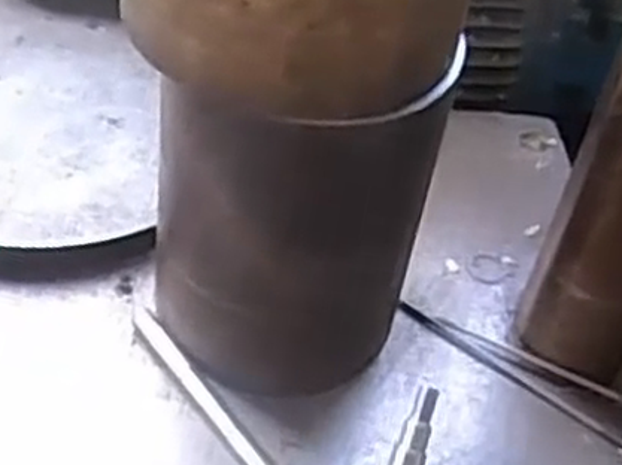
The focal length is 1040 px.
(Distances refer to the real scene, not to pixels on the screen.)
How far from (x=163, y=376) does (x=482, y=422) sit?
6.47 inches

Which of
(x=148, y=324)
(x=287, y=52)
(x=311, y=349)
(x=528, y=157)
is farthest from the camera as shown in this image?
(x=528, y=157)

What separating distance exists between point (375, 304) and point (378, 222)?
0.069m

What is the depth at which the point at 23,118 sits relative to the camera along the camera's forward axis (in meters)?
0.630

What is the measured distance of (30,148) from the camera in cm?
61.4

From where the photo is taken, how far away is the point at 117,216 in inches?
22.89

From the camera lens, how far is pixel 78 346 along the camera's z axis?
547mm

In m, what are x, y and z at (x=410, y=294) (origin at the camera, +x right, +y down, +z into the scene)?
(0.056, 0.035, 0.593)

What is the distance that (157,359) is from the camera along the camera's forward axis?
1.770ft

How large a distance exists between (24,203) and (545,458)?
31.0 cm

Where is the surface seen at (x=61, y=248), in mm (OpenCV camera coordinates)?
(-136, 9, 564)

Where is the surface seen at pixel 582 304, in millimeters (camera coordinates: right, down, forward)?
(137, 36, 534)

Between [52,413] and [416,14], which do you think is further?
[52,413]

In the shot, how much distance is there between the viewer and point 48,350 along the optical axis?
1.780ft

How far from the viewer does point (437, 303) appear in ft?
1.944

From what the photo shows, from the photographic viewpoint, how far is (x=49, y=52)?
0.678 m

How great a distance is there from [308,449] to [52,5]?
0.371 m

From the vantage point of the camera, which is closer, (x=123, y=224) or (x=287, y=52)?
(x=287, y=52)

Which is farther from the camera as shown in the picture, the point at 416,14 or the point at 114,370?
the point at 114,370

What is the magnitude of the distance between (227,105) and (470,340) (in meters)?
0.235

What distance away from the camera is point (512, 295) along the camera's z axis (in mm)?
598

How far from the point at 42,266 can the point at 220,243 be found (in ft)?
0.499

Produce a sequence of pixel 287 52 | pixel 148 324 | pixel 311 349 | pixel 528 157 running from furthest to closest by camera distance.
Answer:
pixel 528 157
pixel 148 324
pixel 311 349
pixel 287 52
